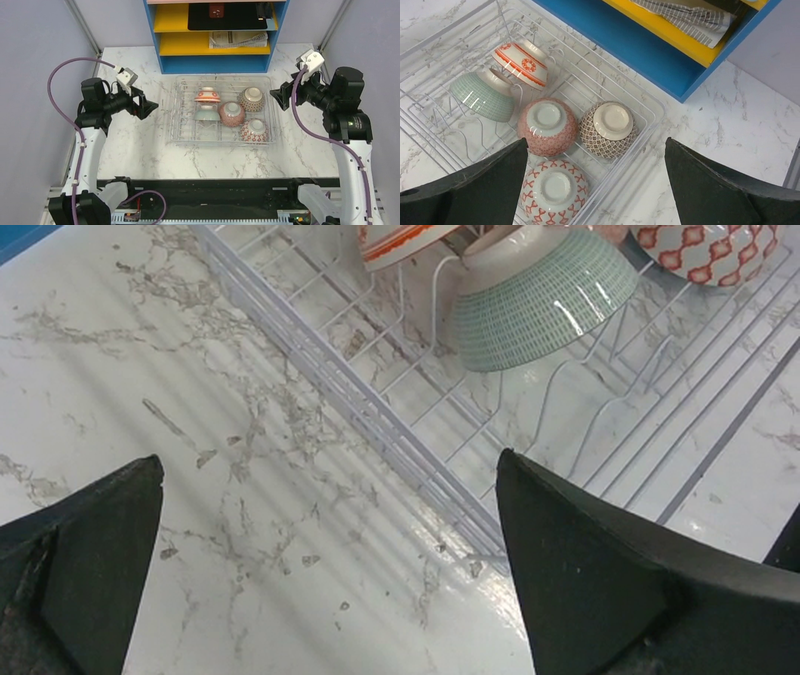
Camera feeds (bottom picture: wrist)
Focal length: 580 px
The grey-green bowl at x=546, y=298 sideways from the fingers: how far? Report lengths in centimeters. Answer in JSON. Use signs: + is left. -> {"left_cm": -11.1}
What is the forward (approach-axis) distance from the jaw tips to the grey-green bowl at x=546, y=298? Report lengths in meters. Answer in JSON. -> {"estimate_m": 0.149}
